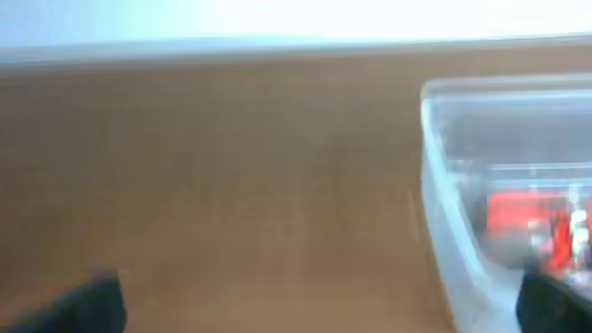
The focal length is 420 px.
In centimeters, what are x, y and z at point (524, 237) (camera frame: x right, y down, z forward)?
(19.1, 5.9, 33.7)

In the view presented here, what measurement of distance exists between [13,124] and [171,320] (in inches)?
14.17

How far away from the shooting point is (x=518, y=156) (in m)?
0.377

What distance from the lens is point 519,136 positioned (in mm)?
358

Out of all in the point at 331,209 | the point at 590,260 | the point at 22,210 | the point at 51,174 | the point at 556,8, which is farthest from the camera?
the point at 556,8

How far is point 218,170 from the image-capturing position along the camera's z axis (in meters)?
0.431

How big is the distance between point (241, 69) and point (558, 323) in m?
0.541

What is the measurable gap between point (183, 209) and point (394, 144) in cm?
22.2

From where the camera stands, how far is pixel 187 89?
0.550m

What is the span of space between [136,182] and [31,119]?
0.664 ft

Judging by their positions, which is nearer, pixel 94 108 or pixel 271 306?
pixel 271 306

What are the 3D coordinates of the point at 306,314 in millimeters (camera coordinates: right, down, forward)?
(8, 108, 310)

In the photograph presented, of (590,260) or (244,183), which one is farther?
(244,183)

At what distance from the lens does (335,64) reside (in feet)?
1.871

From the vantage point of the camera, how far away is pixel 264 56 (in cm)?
59.9

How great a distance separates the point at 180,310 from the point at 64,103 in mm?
359

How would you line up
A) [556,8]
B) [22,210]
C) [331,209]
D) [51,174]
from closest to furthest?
1. [331,209]
2. [22,210]
3. [51,174]
4. [556,8]

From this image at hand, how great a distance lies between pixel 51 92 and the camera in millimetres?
566

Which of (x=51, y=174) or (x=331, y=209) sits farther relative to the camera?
(x=51, y=174)

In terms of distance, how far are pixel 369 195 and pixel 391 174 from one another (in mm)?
36

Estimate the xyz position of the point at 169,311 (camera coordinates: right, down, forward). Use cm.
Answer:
(-9.3, 10.8, 32.1)

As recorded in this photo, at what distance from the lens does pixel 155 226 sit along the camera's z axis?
0.383 meters

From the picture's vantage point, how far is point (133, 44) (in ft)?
2.149
